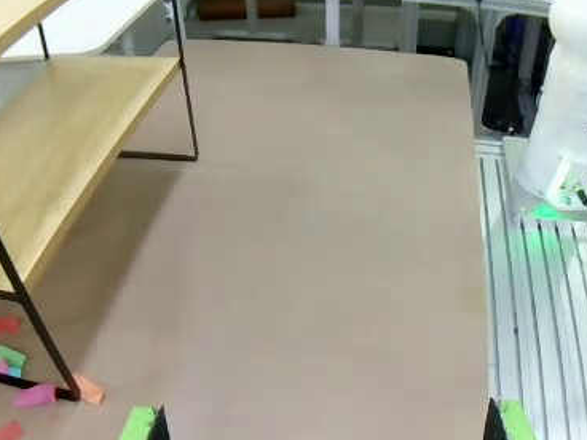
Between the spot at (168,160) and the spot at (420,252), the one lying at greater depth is the spot at (168,160).
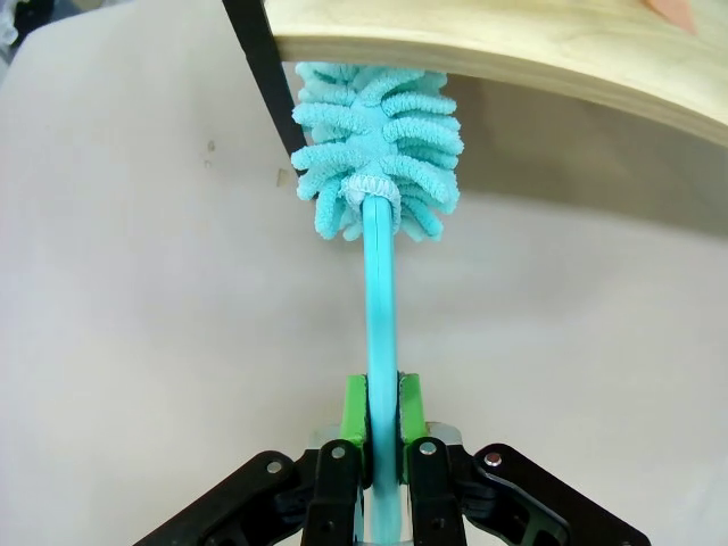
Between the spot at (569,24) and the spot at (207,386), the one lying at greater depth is the spot at (207,386).
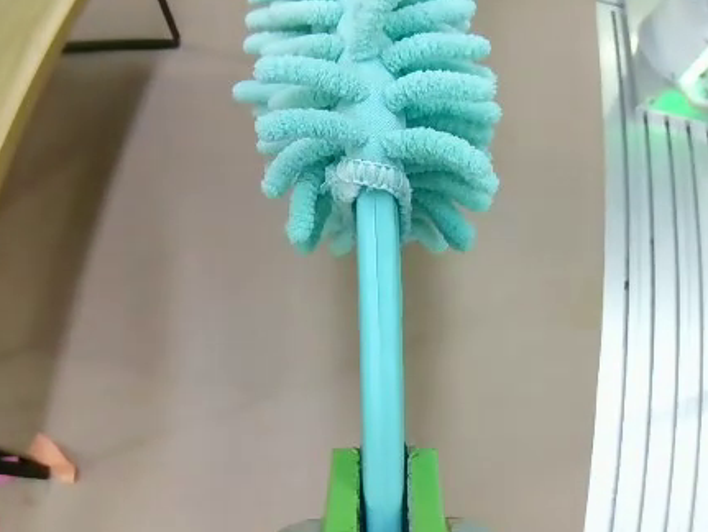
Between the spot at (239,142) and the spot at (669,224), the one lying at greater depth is the spot at (669,224).
